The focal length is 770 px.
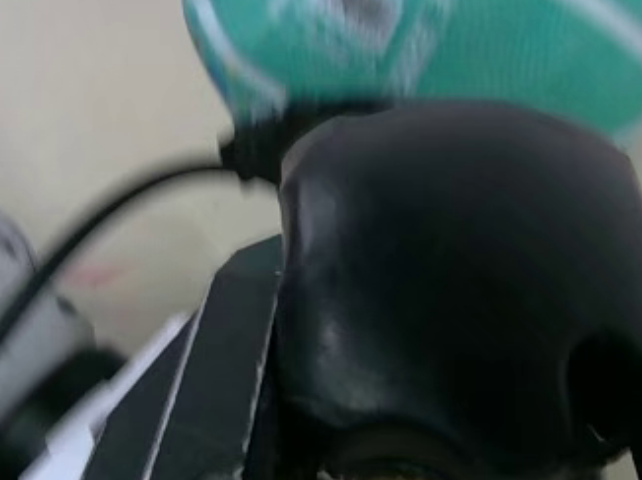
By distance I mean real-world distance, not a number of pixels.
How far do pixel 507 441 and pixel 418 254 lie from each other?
0.016m

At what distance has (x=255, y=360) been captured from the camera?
6.4 cm

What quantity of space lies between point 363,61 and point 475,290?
16.8 centimetres

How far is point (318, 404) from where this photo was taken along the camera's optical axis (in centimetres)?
6.2

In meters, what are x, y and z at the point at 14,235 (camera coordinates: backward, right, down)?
(-0.220, -0.085, -0.002)

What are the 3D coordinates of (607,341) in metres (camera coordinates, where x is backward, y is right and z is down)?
(-0.062, 0.023, 0.008)

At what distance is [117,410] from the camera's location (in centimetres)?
6.3

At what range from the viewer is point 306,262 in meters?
0.067

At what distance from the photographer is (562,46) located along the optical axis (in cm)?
21.1

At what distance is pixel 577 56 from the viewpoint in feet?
0.699

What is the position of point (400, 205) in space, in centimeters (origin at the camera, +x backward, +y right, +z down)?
(-6.6, 0.7, -0.3)

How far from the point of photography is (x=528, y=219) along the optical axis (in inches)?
2.52

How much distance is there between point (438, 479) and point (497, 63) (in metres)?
0.171

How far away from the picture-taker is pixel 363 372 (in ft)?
0.200

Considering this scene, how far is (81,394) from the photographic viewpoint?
195mm
